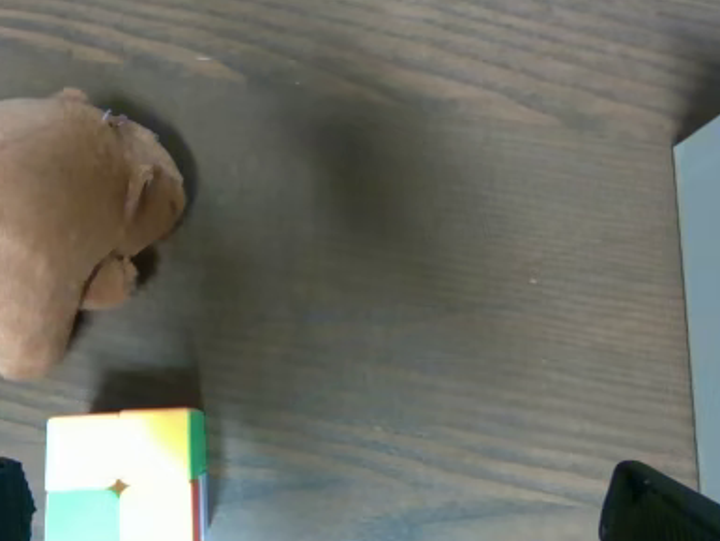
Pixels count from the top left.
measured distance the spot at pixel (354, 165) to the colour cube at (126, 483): 6.8 in
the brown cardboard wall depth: brown cardboard wall not found
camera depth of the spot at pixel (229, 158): 11.3 in
